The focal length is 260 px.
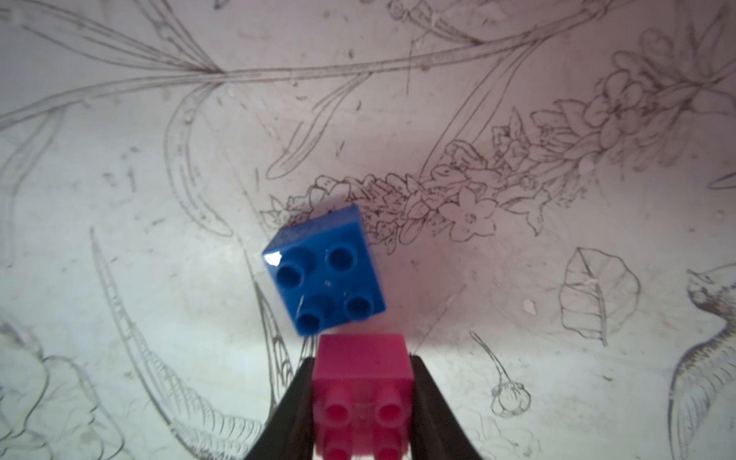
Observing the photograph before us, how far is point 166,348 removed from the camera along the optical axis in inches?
4.40

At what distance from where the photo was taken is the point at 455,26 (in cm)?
7.9

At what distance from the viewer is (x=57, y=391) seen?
0.118m

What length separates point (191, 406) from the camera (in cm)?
12.2

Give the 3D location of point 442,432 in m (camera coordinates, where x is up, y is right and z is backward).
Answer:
(-0.047, 0.019, -0.062)

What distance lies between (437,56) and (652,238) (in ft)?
0.352

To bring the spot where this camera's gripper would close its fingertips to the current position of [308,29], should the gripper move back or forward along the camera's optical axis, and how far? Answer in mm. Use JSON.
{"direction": "back", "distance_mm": 17}

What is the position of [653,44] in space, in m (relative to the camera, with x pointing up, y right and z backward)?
(0.053, 0.092, -0.081)

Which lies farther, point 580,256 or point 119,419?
point 119,419

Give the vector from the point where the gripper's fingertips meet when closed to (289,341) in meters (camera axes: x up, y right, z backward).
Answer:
(0.004, -0.032, -0.017)

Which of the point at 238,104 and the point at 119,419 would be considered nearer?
the point at 238,104

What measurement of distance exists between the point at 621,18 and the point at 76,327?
22.4cm

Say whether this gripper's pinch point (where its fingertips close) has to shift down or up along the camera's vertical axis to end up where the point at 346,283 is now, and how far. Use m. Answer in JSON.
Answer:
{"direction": "up", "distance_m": 0.034}

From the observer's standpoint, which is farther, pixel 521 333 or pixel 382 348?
pixel 521 333

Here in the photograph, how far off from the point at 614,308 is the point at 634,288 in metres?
0.011

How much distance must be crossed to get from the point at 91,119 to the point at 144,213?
0.103 ft

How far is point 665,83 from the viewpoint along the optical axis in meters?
0.085

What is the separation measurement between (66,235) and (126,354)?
0.052 m

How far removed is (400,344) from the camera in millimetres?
88

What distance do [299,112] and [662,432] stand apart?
228 millimetres

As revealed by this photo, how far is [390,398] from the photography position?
0.240 feet

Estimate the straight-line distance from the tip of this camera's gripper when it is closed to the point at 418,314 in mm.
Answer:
31

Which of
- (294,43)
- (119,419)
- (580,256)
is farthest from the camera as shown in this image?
(119,419)

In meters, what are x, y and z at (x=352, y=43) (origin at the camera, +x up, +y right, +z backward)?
(0.052, -0.003, -0.080)

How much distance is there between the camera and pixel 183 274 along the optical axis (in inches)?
4.00

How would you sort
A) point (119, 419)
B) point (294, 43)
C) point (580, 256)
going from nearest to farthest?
point (294, 43), point (580, 256), point (119, 419)

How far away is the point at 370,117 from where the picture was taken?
86 millimetres
